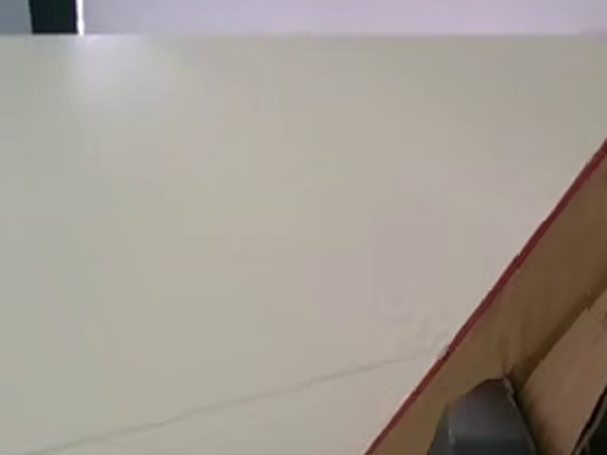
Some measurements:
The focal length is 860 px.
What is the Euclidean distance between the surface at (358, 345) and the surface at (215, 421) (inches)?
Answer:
Roughly 2.9 in in a straight line.
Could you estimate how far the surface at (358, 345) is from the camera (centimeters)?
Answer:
That's 35.2 cm.
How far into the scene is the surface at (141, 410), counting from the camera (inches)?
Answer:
Maybe 12.1 in.
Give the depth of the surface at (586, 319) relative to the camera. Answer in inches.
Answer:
Looks like 3.3 in.
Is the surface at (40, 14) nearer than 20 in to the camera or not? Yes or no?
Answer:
No
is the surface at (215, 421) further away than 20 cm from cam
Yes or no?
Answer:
Yes
